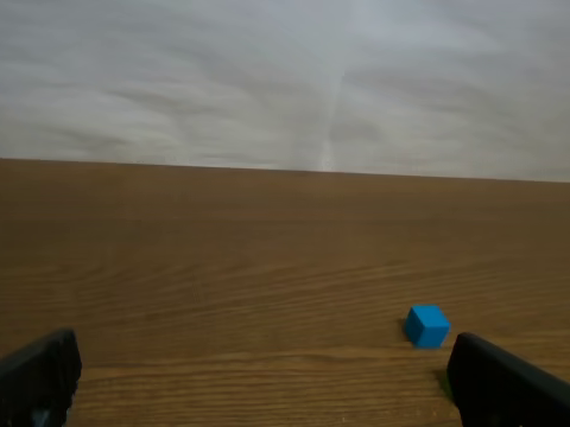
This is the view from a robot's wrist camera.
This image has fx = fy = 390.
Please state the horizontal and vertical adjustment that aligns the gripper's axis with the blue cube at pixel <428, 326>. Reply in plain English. Go 13.5 centimetres right and 16.4 centimetres down.
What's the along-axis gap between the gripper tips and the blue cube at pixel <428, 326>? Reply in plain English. Around 19.5 centimetres to go.
